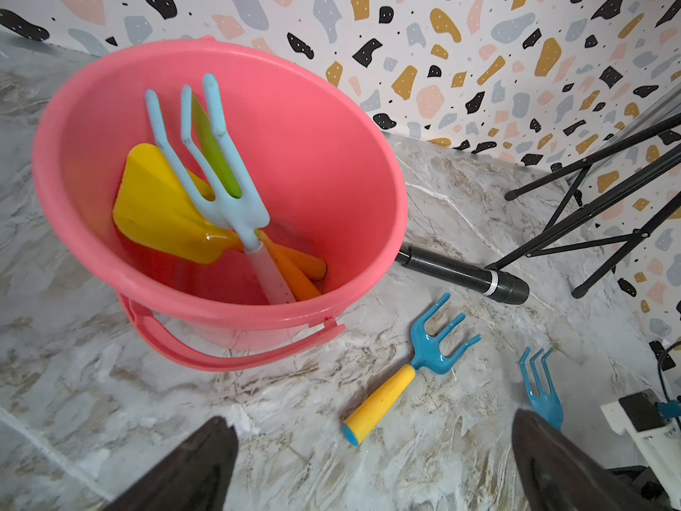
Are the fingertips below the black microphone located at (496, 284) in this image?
Yes
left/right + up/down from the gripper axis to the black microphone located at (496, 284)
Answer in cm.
Right: 18.0 cm, then down: 12.5 cm
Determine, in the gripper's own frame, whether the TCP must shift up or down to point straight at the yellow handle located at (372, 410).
Down
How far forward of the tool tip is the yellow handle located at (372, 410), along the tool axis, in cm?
14.1 cm
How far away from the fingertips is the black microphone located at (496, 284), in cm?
37.3 cm
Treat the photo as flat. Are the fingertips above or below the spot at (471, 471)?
Above
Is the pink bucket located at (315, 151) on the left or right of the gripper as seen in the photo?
Left
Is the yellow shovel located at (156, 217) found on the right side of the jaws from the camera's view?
No
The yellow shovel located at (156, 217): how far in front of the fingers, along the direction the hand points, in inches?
5.5 in
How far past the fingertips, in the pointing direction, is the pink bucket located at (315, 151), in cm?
23.1 cm
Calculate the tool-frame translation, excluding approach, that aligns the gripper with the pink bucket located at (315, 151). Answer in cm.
Left: 5.7 cm, then up: 5.5 cm
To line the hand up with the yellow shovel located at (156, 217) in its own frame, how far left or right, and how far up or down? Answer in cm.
Left: 16.0 cm, then up: 2.3 cm
